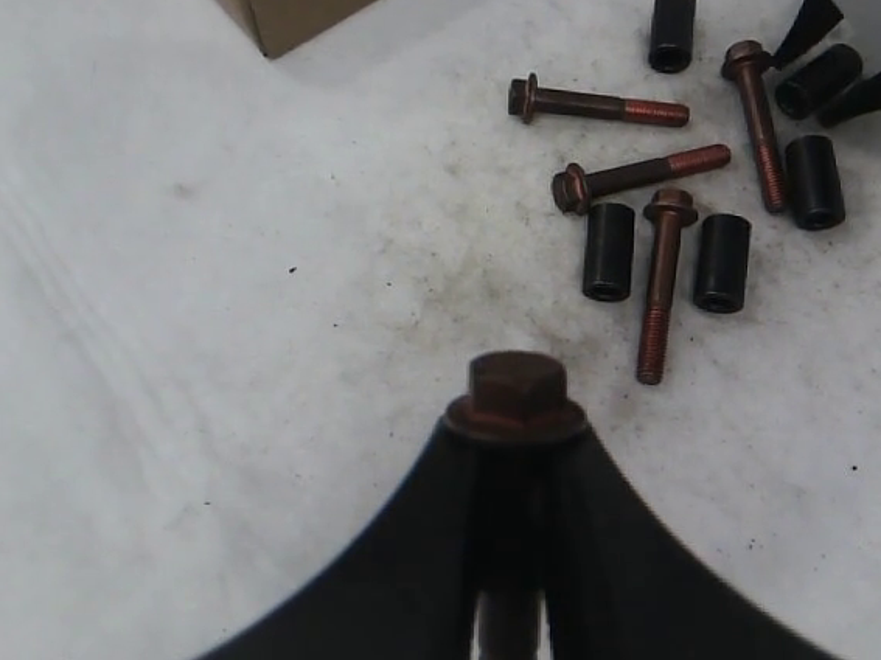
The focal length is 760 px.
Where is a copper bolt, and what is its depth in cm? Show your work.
Position in the image: (529, 100)
Edge pixels: (508, 97), (671, 102)
Size in pixels = √((671 - 508)² + (102 - 97)²) = 163 px
True size ≈ 6.7 cm
Depth = focal length · true size / size in pixels = 760 · 6.7 / 163 = 31.2 cm
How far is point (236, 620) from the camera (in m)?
0.24
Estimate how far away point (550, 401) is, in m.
0.11
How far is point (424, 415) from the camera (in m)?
0.27
